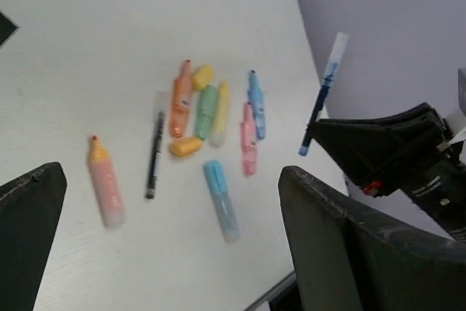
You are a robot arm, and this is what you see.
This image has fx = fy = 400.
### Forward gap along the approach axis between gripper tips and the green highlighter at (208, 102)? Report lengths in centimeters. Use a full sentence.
Along the tool axis, the green highlighter at (208, 102) sits beyond the tool tip by 30.8 centimeters.

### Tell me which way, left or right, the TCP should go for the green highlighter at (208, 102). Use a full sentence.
To bring the tool in line with the green highlighter at (208, 102), nudge it right.

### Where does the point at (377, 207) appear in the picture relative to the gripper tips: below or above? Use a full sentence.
The point at (377, 207) appears below the gripper tips in the picture.

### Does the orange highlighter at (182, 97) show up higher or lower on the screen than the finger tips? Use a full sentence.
In the picture, the orange highlighter at (182, 97) appears higher than the finger tips.

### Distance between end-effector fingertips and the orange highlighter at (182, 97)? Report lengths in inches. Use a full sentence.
The separation between the fingertips and the orange highlighter at (182, 97) measures 15.3 inches.

